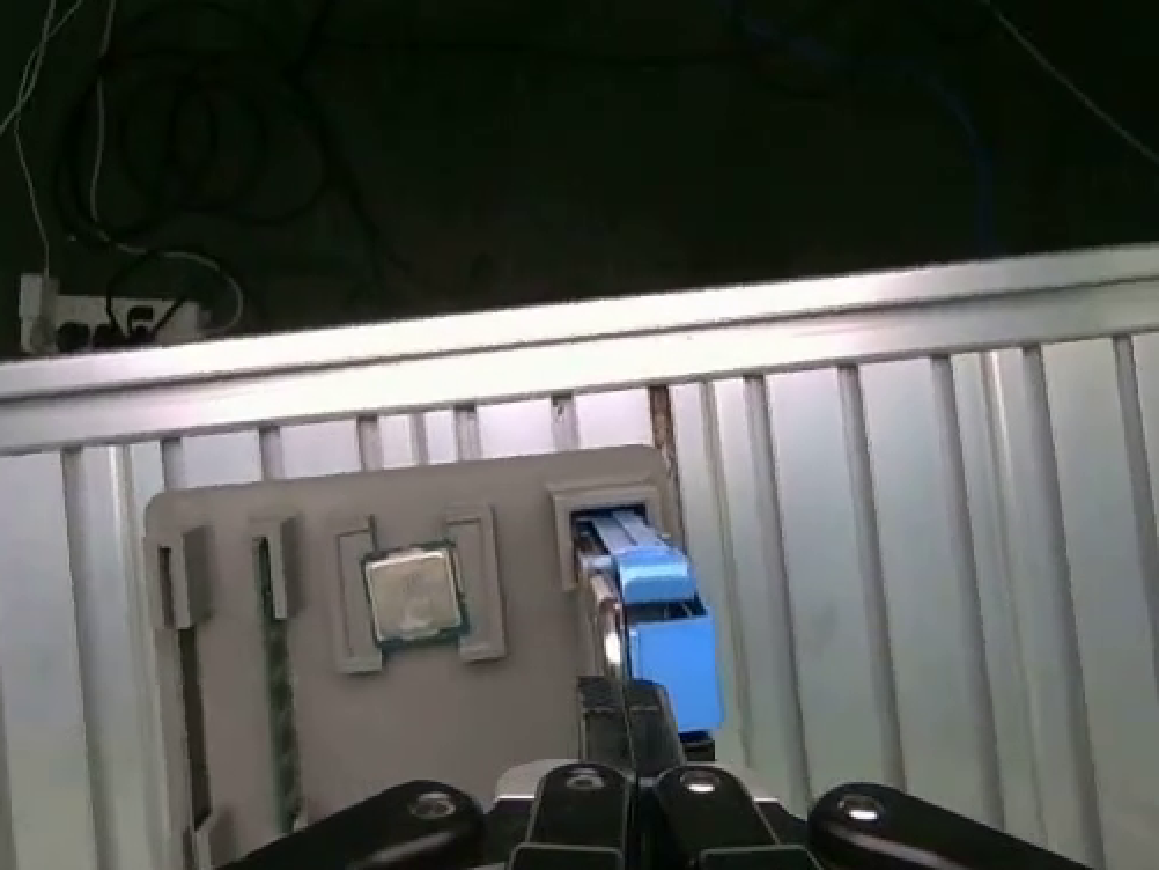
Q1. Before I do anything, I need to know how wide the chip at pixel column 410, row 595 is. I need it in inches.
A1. 1.3 in, roughly.

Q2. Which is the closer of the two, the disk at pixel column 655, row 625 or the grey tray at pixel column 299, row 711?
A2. the disk

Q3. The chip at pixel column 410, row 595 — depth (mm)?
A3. I'd estimate 350 mm.

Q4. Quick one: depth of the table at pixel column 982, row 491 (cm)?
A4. Roughly 38.2 cm.

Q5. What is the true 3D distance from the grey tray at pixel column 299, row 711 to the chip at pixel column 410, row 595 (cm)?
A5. Roughly 6.6 cm.

